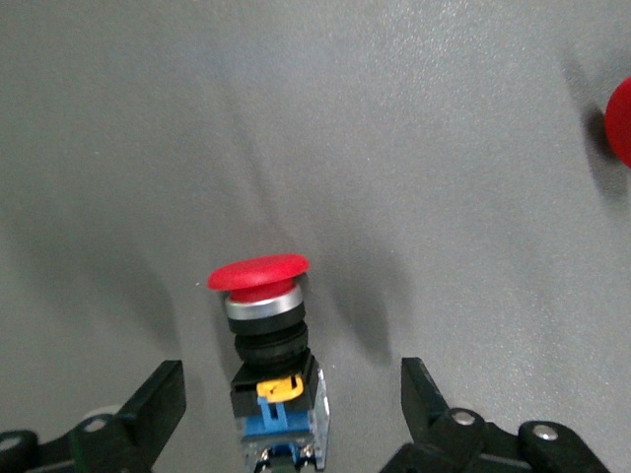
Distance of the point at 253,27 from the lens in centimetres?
About 15.3cm
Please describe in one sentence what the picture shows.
The picture shows a red mushroom-headed push button with a black, blue and yellow body lying on a grey surface between two black gripper fingers, with part of a rounded red object at the right edge.
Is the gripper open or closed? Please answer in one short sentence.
The gripper is open.
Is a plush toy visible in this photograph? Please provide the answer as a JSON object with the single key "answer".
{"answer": "no"}
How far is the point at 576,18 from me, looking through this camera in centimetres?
About 14.2cm
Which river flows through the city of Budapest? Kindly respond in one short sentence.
The Danube flows through Budapest.
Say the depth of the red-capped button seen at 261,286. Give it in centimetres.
About 13.2cm
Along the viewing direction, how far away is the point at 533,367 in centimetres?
About 15.9cm
